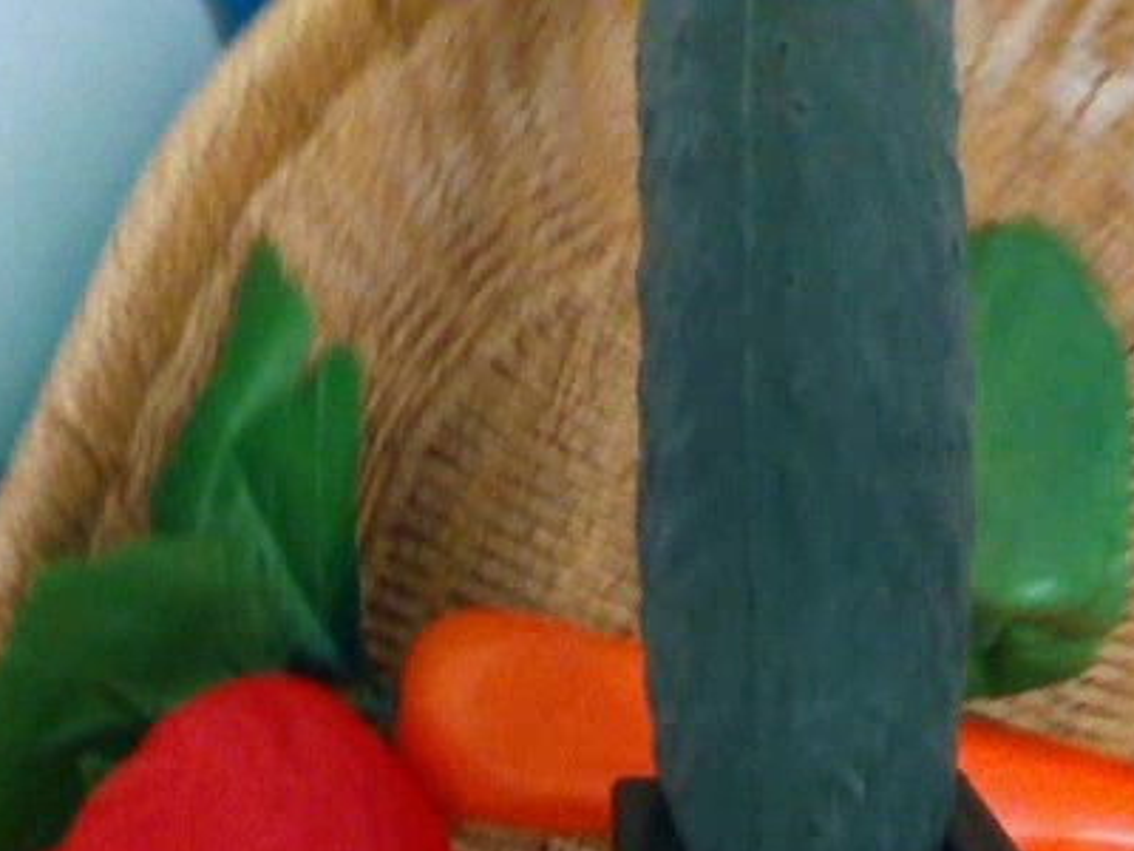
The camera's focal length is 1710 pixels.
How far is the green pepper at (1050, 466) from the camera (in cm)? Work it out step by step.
Physical size ≈ 8.0 cm
Edge pixels: (1050, 234), (1050, 682)
Apparent size = 682 - 234 = 448 px
Depth = focal length · physical size / apparent size = 1710 · 8.0 / 448 = 30.5 cm
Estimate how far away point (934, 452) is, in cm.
16.1
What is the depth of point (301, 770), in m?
0.281
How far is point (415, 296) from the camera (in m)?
0.350
